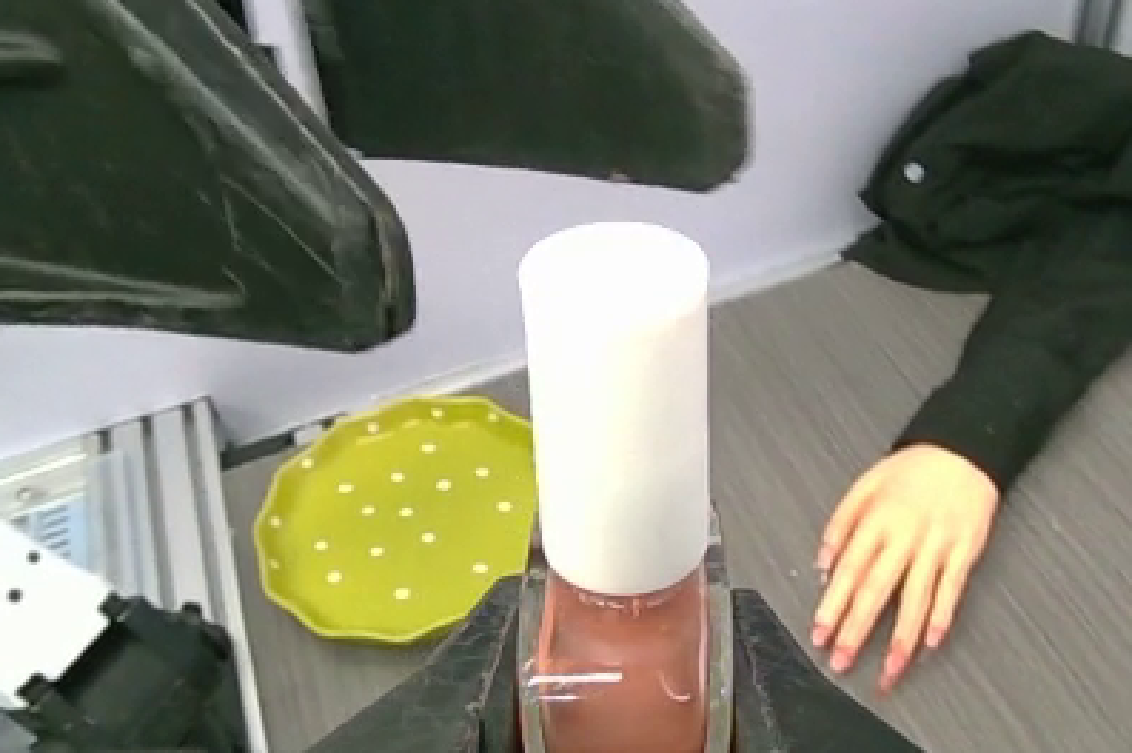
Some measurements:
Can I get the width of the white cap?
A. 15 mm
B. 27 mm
A

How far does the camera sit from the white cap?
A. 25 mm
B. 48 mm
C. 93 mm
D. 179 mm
C

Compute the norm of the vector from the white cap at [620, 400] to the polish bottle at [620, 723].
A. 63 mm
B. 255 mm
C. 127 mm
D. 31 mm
D

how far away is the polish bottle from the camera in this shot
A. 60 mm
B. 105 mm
B

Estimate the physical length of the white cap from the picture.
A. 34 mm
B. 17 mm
A

